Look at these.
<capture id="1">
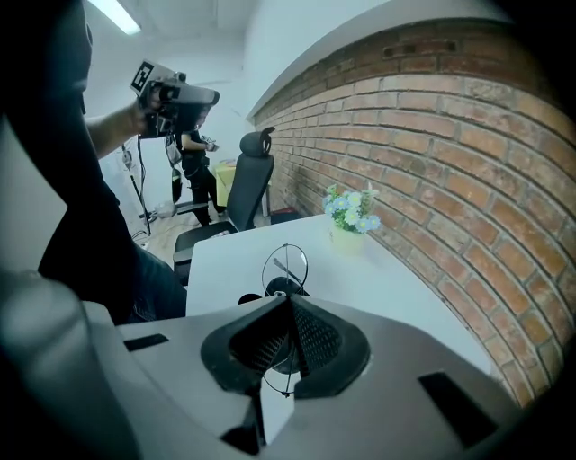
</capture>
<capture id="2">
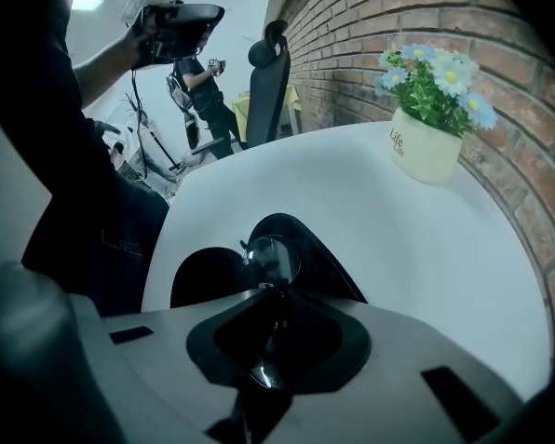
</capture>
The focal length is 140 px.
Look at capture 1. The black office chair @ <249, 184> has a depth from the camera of seventy-four centimetres.
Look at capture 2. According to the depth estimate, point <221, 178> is twenty-six centimetres from the camera.
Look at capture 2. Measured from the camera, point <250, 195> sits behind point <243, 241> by four centimetres.
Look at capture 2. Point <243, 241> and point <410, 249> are nineteen centimetres apart.
